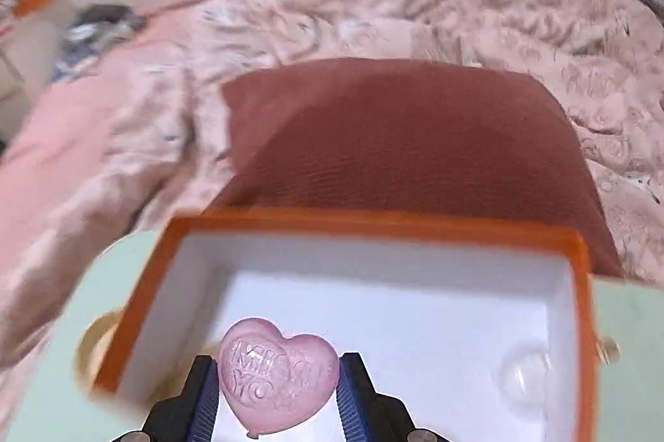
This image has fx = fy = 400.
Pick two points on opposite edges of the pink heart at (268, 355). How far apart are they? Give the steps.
Actual span ≈ 3.6 cm
Edges: (247, 319), (307, 420)
Apparent span = √((307 - 247)² + (420 - 319)²) = 117 px
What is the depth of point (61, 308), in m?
0.432
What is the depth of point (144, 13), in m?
1.131
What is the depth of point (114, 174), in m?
0.492
